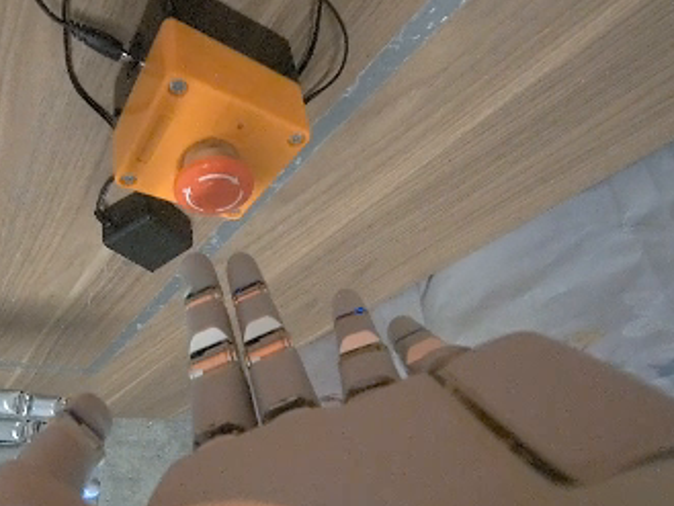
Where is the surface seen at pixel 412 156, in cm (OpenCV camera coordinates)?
(5.2, -6.4, 37.4)

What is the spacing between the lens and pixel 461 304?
20.51 inches

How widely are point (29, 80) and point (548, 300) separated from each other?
0.443 meters

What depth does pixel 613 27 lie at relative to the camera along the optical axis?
0.327 meters

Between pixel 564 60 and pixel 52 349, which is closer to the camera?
pixel 564 60

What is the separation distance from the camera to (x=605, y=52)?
34.2 cm

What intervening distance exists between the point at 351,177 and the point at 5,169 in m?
0.250

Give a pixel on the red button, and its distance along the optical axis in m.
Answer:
(209, 185), 0.222 m

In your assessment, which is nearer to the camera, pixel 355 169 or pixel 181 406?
pixel 355 169

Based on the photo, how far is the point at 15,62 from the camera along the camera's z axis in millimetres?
222

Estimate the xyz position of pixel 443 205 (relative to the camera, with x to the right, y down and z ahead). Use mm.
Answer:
(88, -36, 442)

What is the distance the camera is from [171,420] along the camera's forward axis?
823 mm

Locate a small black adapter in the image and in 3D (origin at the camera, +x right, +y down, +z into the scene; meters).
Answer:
(142, 234), at (-0.144, -0.013, 0.317)

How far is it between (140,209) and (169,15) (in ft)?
0.451

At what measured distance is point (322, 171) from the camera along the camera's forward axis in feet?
1.182

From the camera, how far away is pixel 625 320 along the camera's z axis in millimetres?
421

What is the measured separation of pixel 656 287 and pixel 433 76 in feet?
0.798

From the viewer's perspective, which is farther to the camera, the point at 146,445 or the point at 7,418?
the point at 146,445

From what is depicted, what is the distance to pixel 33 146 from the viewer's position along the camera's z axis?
0.264m
